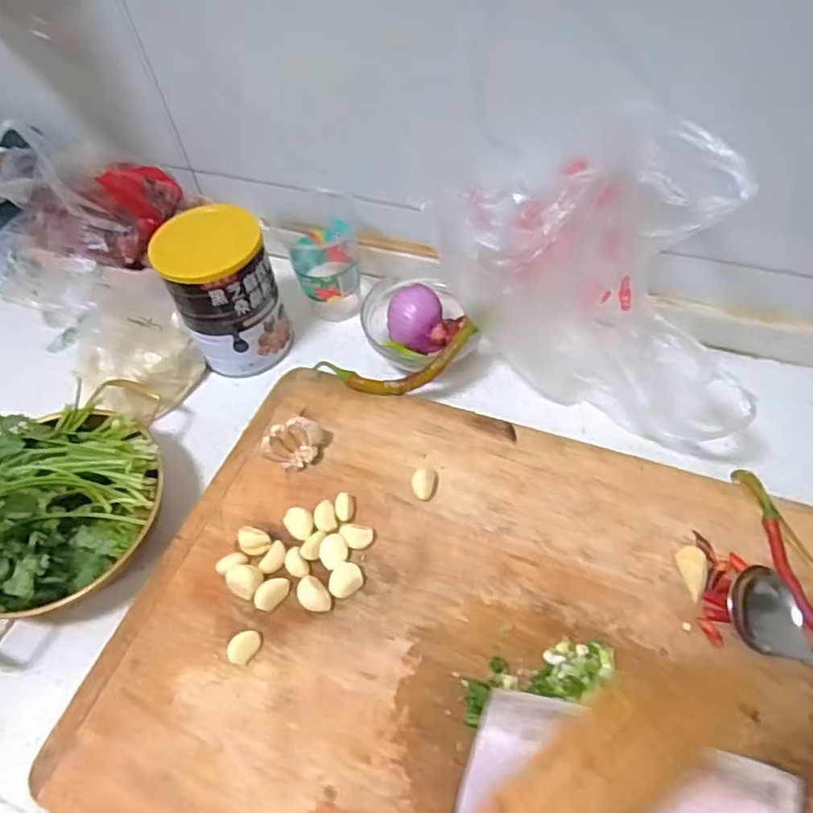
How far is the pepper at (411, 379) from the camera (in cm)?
58.4
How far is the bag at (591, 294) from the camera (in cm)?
51.2
